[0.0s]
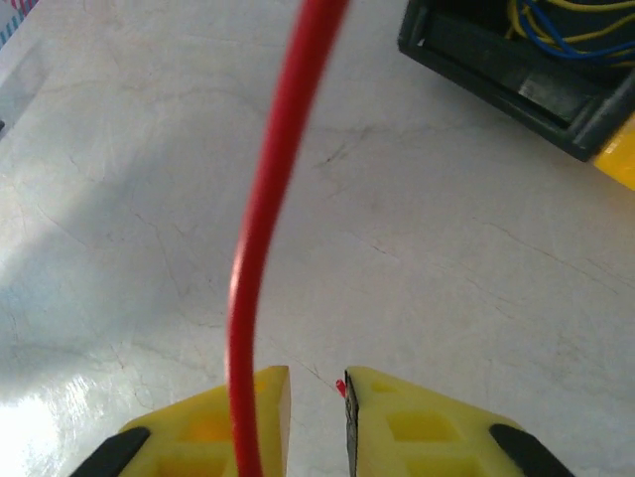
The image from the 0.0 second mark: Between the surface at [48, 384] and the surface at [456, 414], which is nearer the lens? the surface at [456, 414]
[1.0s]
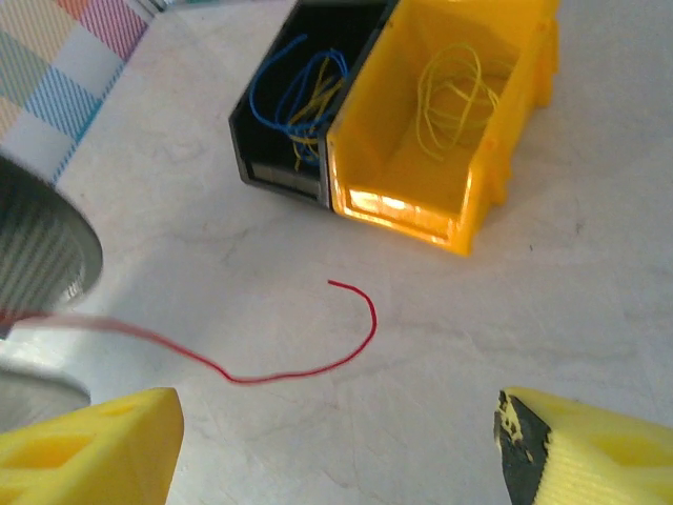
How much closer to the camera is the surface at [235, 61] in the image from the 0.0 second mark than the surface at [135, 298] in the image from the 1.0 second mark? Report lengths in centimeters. 16.9 cm
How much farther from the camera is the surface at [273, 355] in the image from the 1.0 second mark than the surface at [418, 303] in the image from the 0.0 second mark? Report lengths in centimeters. 14.9 cm
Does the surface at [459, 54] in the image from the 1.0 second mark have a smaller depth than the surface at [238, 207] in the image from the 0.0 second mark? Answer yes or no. no
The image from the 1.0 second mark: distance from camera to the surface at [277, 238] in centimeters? 40.8 cm
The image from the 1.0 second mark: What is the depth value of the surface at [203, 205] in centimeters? 47.9 cm
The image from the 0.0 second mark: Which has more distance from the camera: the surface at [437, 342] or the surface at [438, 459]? the surface at [437, 342]
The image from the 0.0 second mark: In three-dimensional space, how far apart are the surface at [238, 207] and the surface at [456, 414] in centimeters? 22.4 cm
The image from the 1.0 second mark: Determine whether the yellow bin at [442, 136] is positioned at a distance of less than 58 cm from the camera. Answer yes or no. yes
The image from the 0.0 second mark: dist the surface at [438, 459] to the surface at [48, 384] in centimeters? 33.7 cm
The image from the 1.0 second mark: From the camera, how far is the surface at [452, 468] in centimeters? 26.6 cm
